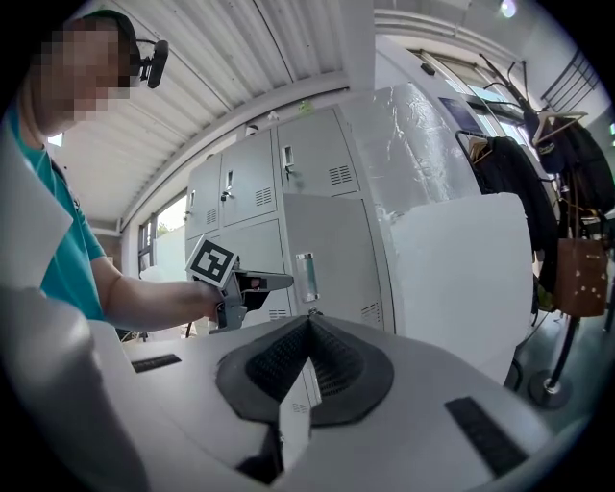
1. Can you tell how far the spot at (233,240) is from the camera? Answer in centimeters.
Somewhere near 54.4 cm.
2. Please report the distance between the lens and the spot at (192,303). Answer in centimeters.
Approximately 19.4 cm.
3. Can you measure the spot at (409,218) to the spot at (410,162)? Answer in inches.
They're about 12.5 in apart.
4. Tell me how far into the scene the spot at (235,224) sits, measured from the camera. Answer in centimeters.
I'd say 54.8 cm.
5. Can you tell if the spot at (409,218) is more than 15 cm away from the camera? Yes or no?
yes
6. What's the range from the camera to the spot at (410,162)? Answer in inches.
Close to 16.9 in.
